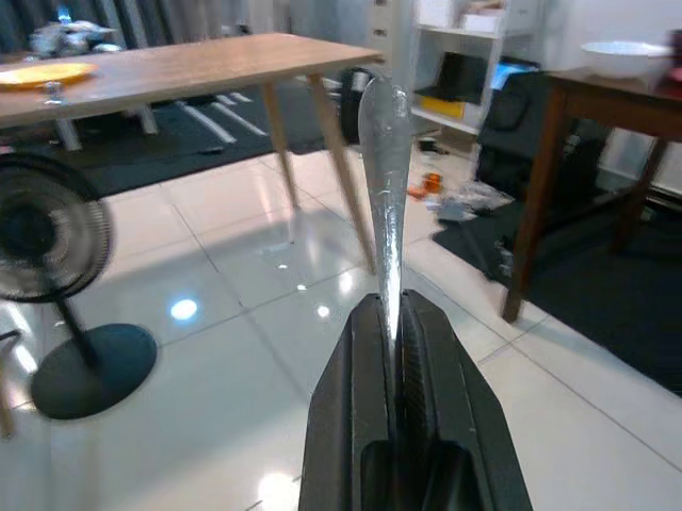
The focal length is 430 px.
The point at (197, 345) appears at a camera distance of 109 centimeters.
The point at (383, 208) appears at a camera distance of 11 centimeters.
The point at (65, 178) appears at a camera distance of 85 centimeters.
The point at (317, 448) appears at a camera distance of 7 centimeters.
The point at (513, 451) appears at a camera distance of 7 centimeters.
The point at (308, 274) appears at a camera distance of 131 centimeters.
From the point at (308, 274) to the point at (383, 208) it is 121 centimeters.
